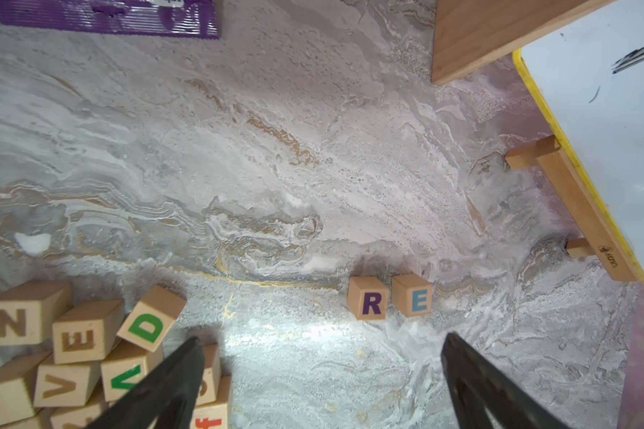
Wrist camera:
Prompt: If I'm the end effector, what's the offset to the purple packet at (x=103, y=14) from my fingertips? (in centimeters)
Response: 15 centimeters to the left, 13 centimeters up and 15 centimeters forward.

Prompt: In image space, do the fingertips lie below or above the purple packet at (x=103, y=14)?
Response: Below.

